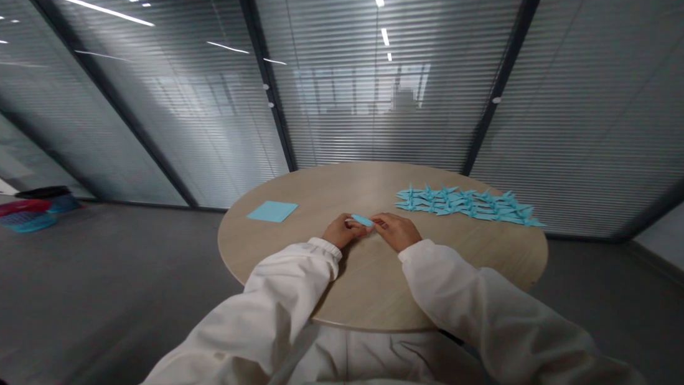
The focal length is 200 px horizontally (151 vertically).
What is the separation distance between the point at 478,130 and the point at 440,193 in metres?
0.676

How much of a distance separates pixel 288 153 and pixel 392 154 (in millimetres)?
660

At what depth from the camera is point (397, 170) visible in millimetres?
778

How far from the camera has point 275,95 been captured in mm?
1099

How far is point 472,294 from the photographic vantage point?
0.246 metres

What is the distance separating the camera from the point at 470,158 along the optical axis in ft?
3.457

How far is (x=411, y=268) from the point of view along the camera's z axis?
31.1 cm

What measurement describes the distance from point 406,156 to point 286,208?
3.034 ft

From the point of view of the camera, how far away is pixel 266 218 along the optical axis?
550 mm

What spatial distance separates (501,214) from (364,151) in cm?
86.5

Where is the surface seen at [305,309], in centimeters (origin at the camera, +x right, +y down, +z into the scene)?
(-5.0, 21.7, 27.7)

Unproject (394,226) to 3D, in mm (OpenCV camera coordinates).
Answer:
(95, 82, 351)

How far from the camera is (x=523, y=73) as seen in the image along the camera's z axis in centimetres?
78.6

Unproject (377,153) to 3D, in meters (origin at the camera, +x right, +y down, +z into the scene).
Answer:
(0.217, -0.310, 1.196)

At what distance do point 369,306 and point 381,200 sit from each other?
36.8cm

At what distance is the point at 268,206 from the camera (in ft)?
1.962

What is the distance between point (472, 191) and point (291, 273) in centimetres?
59.6

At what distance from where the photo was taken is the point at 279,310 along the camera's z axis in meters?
0.259
